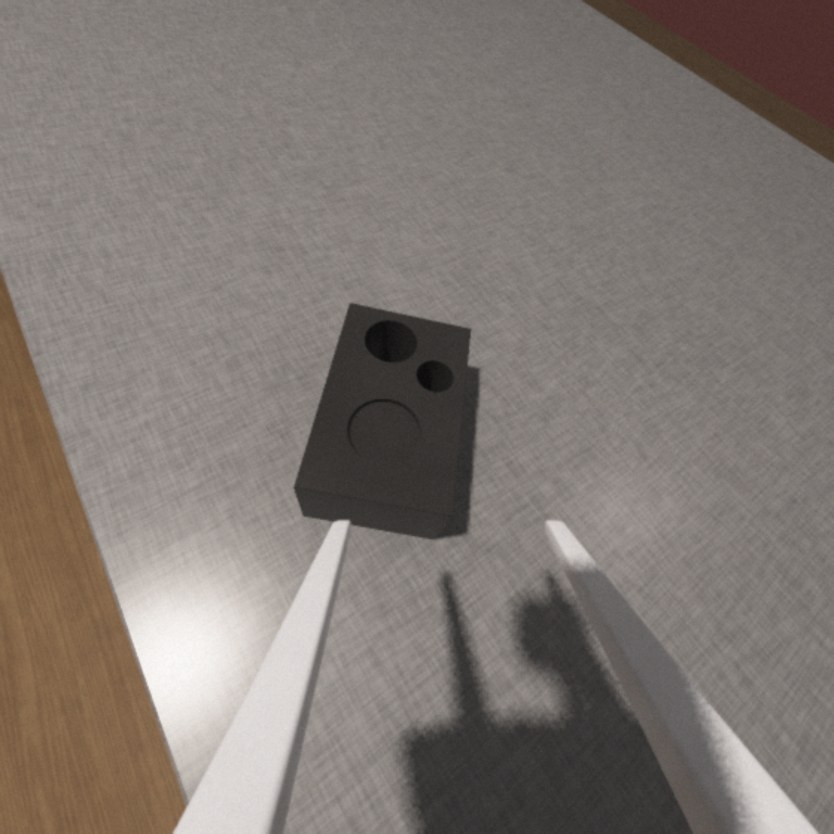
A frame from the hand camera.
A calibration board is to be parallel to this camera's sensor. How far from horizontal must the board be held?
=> 30°
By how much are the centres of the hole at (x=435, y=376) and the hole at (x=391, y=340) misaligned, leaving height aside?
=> 0.035 meters
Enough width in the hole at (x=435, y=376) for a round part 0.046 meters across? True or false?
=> False
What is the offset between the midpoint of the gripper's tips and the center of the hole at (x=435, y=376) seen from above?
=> 0.113 meters
